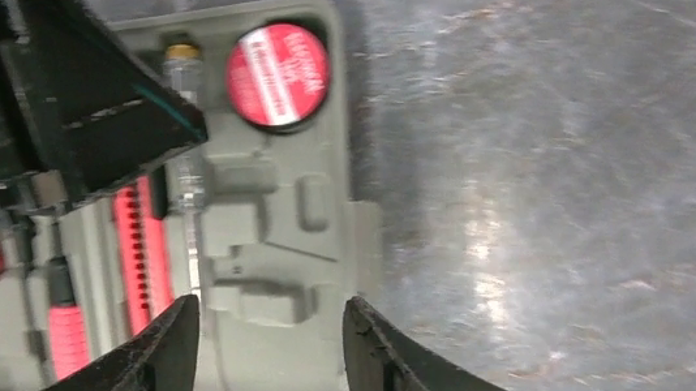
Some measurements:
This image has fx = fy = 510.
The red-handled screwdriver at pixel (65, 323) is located 15.5 centimeters from the end effector's fingertips.
